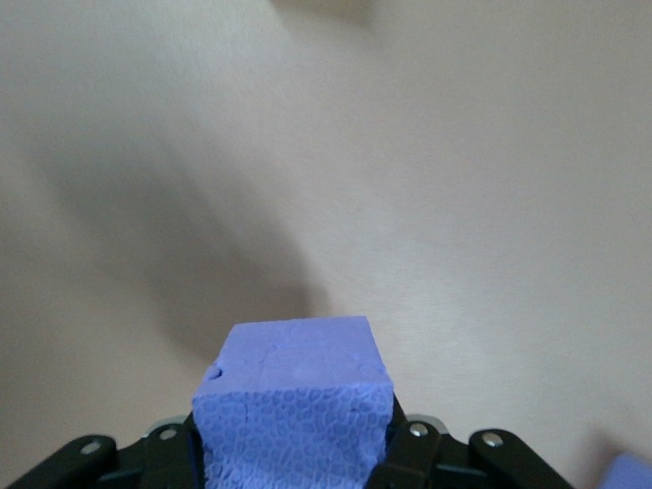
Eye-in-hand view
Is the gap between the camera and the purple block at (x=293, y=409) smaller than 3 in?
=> Nope
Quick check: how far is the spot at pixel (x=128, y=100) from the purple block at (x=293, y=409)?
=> About 7.7 in
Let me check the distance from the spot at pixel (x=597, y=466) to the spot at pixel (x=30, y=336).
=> About 14.0 in
